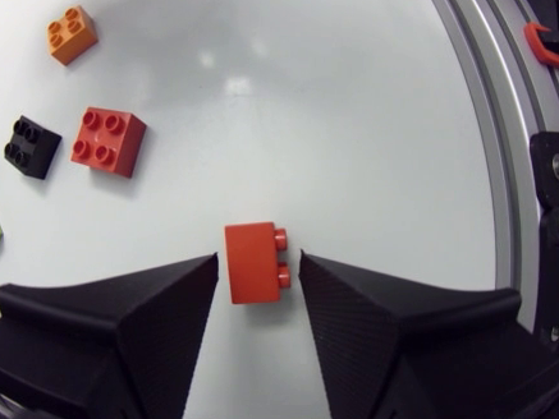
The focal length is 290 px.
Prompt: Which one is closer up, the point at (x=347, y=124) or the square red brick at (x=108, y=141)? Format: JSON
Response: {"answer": "square red brick at (x=108, y=141)"}

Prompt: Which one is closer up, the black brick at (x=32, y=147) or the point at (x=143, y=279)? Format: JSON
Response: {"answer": "point at (x=143, y=279)"}

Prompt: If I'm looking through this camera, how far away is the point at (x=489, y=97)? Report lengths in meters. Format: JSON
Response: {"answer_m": 0.132}

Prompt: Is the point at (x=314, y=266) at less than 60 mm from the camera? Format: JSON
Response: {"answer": false}

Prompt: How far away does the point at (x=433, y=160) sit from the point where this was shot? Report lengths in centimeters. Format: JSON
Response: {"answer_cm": 14.5}

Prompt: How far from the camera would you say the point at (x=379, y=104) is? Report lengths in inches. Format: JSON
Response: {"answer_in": 5.7}

